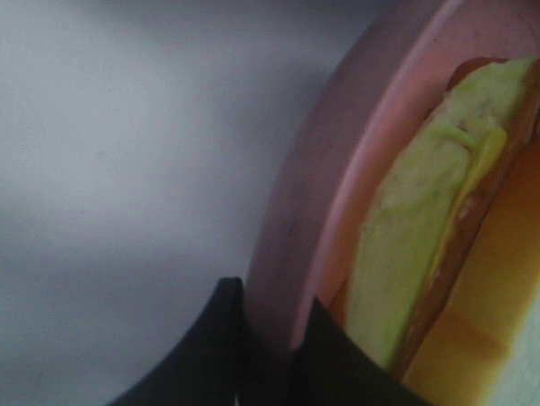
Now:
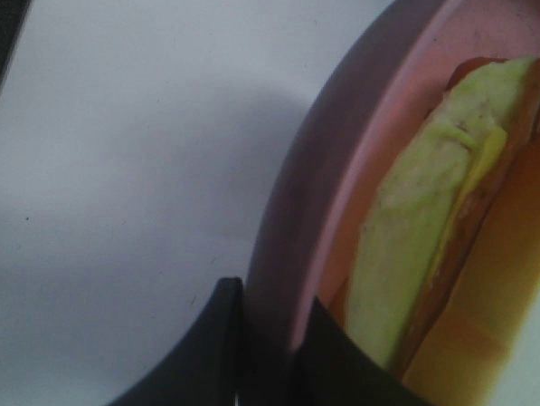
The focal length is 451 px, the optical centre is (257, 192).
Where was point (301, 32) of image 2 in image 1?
[84, 176]
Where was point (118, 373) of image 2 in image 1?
out of view
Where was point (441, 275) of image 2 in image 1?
moved
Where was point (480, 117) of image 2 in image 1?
moved
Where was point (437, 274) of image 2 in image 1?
moved
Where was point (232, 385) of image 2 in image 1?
on the gripper
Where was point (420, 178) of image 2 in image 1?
moved
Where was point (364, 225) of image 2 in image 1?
moved
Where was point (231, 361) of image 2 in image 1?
on the gripper
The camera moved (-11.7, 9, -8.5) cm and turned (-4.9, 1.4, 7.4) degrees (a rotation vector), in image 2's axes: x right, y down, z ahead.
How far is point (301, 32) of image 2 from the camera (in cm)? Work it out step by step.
Same point in image 1: (84, 176)
Lens distortion: small
Corrected for the turn = (84, 176) rotated by (4.9, -1.4, -7.4) degrees = (67, 160)
Parallax in x = 67 − 301 = -234 px
Pixels from centre = 67 − 257 = -190 px
Depth = (focal length × move right − pixels from centre × move ahead) / parallax = (451 × (-11.7) − (-190) × (-8.5)) / (-234) = (-5276.7 − 1615) / (-234) = -6891.7 / (-234) = 29.5 cm
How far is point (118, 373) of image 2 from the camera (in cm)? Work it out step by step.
Same point in image 1: out of view, so can't triangulate
Depth by eye ≈ 27.6 cm
